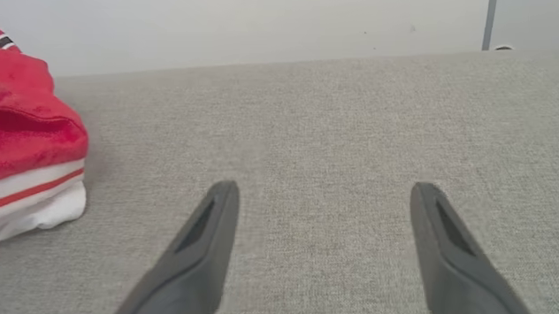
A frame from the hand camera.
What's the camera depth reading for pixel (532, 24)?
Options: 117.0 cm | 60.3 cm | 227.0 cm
60.3 cm
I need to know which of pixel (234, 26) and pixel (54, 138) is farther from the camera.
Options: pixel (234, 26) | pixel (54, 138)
pixel (234, 26)
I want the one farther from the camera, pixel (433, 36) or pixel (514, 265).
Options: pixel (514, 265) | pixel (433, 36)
pixel (433, 36)
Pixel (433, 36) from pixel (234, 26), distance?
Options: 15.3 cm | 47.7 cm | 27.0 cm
27.0 cm
